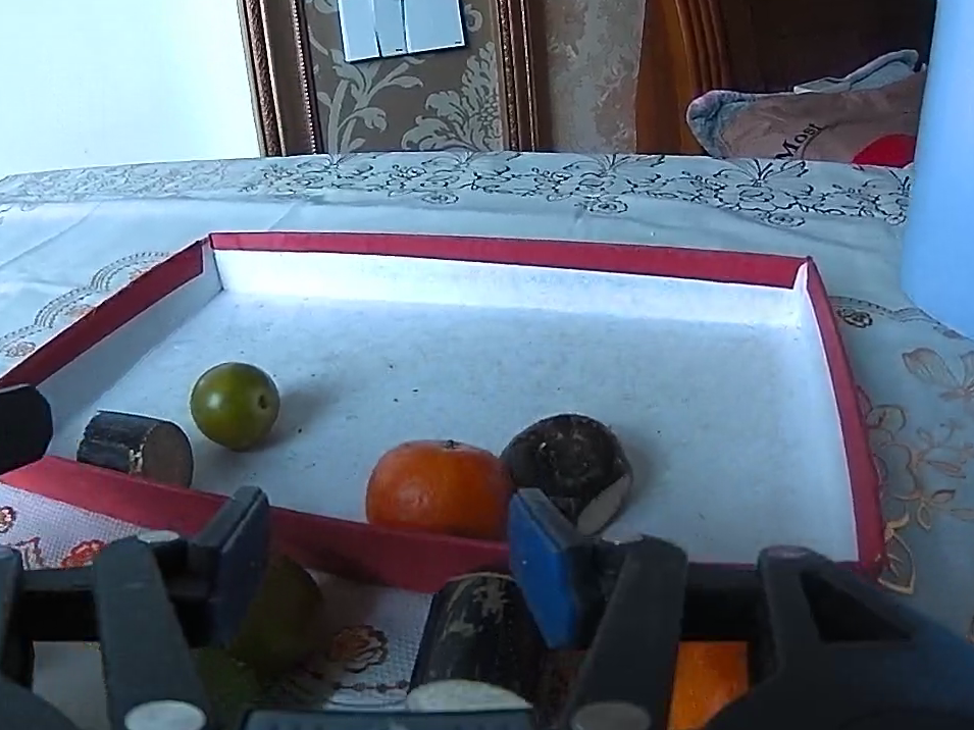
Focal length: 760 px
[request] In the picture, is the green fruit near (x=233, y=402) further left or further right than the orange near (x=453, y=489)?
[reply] left
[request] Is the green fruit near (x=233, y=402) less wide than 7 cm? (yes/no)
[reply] yes
